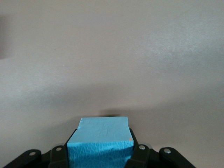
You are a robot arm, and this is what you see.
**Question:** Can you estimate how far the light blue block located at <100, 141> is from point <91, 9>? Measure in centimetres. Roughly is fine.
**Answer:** ~18 cm

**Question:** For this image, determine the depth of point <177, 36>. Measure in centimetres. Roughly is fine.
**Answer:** Somewhere near 19 cm.

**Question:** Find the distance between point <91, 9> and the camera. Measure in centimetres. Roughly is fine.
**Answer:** Roughly 19 cm.

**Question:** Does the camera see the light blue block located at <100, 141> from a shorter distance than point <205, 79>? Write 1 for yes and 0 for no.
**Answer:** 1

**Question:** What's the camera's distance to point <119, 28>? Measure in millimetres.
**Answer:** It's about 193 mm away.

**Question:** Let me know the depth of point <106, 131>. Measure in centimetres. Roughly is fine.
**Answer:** It's 13 cm away.

